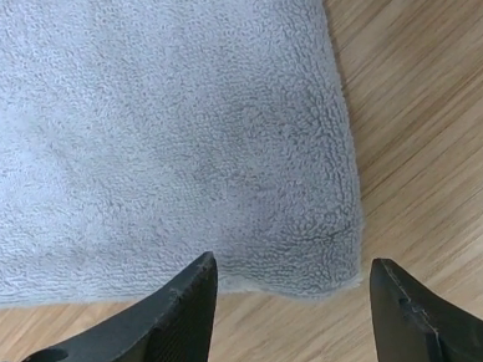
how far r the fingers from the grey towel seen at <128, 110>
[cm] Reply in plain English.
The grey towel seen at <128, 110> is 7.9 centimetres away.
